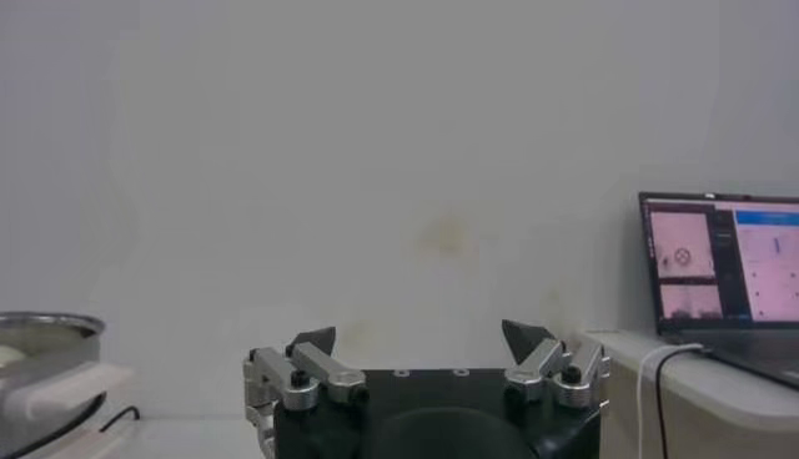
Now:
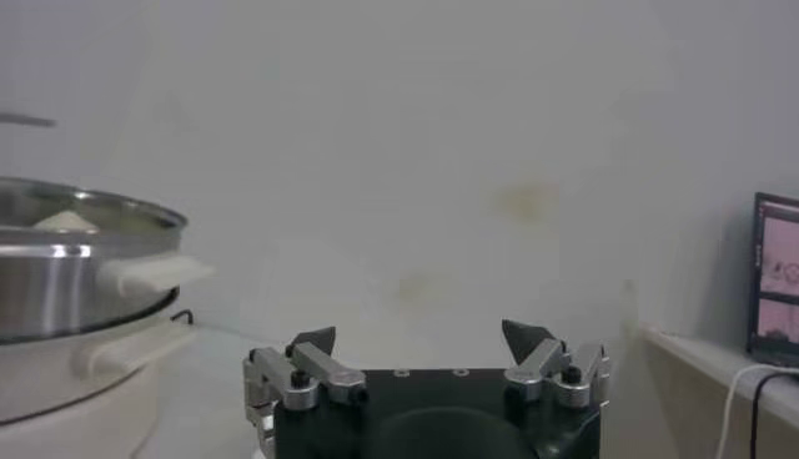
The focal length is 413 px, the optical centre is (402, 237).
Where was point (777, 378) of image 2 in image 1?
[677, 356]
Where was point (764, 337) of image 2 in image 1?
[670, 318]
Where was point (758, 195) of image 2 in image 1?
[641, 194]
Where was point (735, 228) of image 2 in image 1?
[630, 226]
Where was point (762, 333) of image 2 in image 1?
[668, 316]
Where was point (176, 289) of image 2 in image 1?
[102, 396]
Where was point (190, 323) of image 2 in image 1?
[136, 419]
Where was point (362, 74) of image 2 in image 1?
[270, 146]
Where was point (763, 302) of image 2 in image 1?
[663, 287]
